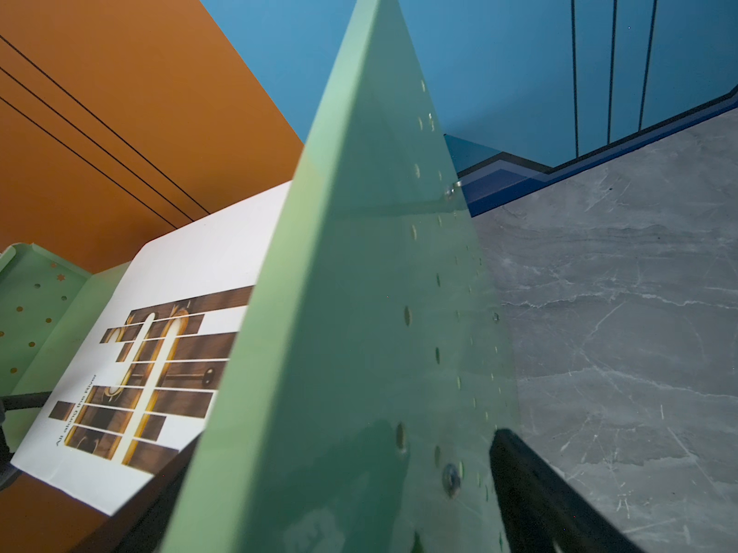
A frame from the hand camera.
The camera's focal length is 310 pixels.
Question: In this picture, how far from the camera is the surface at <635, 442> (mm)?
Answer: 293 millimetres.

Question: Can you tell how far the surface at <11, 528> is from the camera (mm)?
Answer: Depth: 473 millimetres.

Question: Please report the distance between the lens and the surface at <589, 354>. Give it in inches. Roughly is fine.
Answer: Looks like 13 inches.

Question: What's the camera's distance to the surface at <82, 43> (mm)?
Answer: Somewhere near 312 millimetres.

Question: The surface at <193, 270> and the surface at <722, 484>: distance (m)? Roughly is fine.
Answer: It's about 0.44 metres.

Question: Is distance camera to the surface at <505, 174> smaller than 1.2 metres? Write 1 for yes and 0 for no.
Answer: 1

